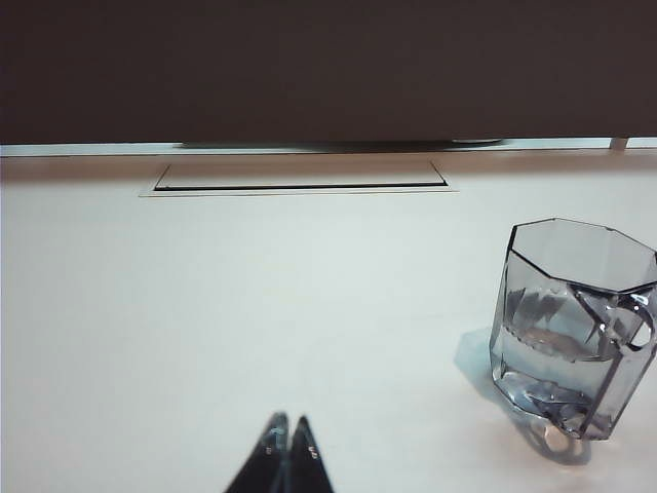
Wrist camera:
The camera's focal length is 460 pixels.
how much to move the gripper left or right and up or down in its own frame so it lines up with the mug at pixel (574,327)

Right: 12.6 cm, then down: 6.8 cm.

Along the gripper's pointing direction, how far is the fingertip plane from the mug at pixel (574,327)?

12.1 cm.

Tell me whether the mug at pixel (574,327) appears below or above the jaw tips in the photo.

Above.

